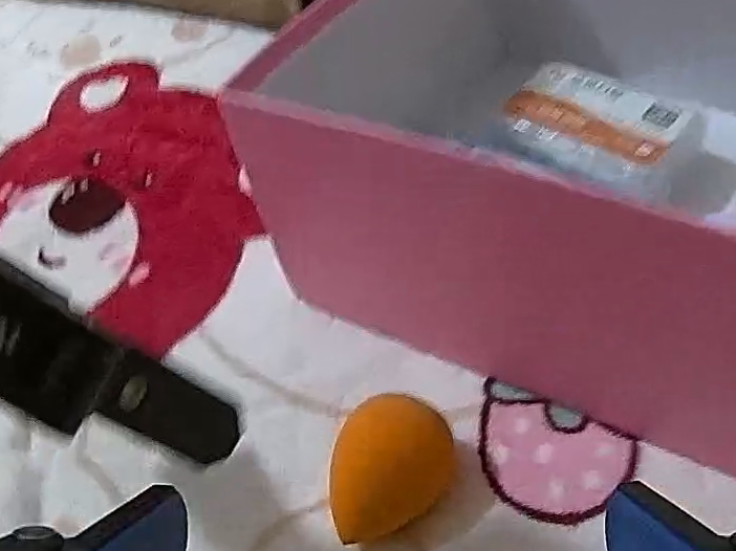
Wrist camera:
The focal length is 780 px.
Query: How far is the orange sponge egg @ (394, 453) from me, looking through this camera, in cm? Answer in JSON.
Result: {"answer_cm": 24.3}
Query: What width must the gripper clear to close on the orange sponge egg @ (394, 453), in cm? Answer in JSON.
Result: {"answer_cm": 4.1}
